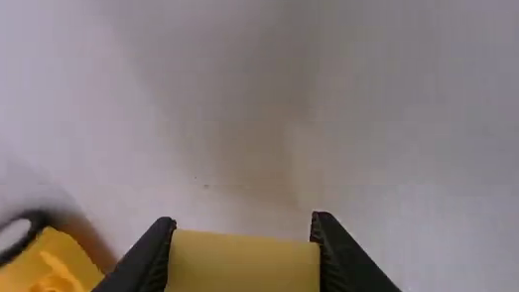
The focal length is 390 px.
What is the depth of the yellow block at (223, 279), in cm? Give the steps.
Real size ≈ 3.1 cm
Edges: (168, 278), (319, 281)
Size in pixels = √((319 − 168)² + (281 − 278)²) = 151 px
Depth = focal length × real size ÷ size in pixels = 390 × 3.1 ÷ 151 = 8.0 cm
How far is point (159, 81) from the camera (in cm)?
11.2
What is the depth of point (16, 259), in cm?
13.1
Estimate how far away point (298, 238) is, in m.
0.13
